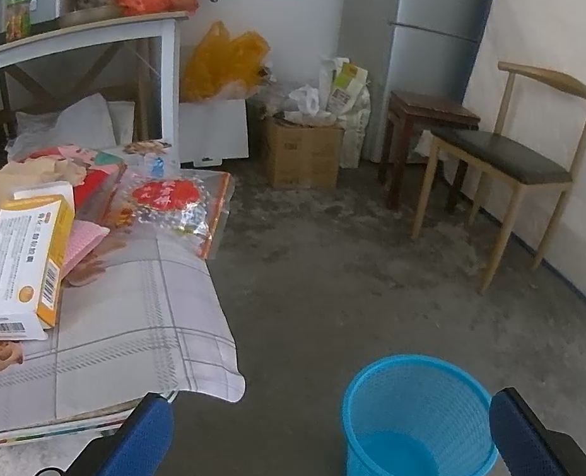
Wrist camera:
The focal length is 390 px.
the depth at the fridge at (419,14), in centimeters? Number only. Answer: 147.9
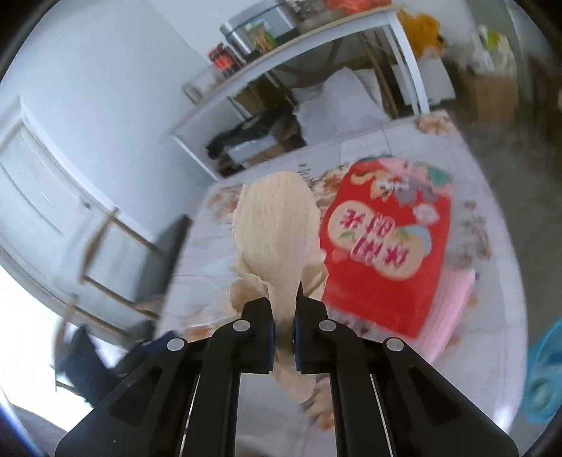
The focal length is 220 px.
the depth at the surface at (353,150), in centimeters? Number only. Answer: 36.1
